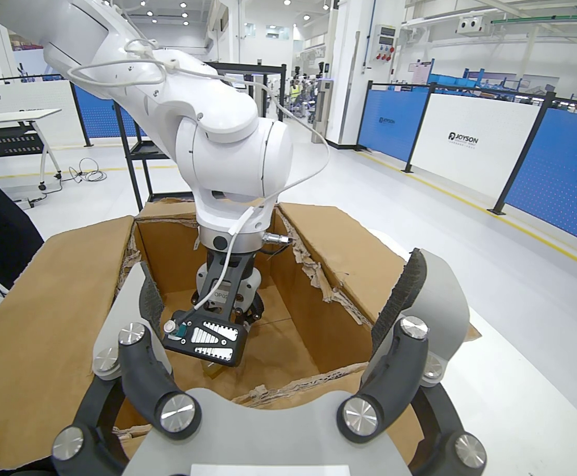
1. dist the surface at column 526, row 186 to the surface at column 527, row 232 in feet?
1.4
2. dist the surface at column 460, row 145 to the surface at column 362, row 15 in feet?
8.2
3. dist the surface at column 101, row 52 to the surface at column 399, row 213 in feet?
8.1
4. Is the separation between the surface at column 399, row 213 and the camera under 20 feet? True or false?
True
